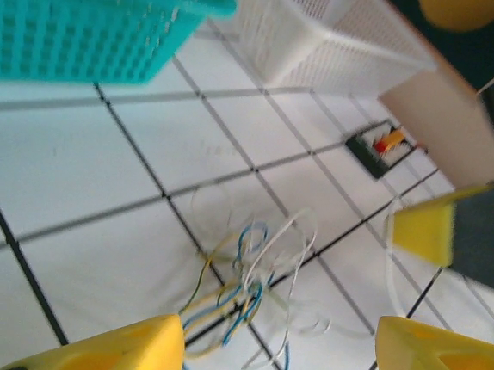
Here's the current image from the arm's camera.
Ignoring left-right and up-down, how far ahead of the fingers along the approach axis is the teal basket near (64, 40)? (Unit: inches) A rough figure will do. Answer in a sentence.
The forward offset of the teal basket near (64, 40) from the gripper's fingertips along the approach axis is 7 in.

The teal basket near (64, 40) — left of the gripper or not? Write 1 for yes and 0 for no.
1

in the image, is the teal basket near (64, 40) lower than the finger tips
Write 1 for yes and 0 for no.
0.

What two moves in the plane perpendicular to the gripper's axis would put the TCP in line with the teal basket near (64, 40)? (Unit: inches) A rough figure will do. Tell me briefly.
Shift 6 in left and 3 in up.

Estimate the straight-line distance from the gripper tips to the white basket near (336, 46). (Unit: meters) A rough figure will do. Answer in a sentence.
The distance separating the white basket near (336, 46) from the fingertips is 0.37 m.

